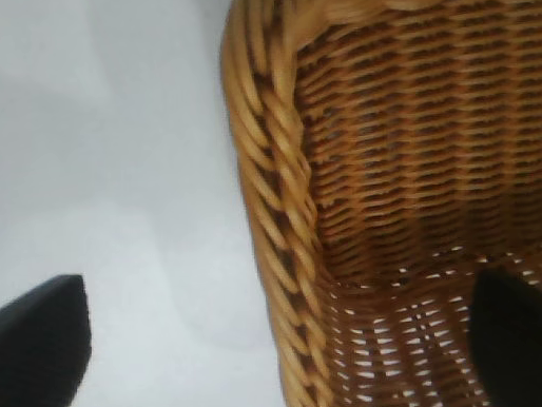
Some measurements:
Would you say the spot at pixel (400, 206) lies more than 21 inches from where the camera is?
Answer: no
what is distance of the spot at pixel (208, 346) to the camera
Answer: 10.2 inches
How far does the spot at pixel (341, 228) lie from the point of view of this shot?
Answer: 9.3 inches
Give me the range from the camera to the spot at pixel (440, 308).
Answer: 9.6 inches
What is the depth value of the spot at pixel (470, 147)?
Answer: 9.1 inches
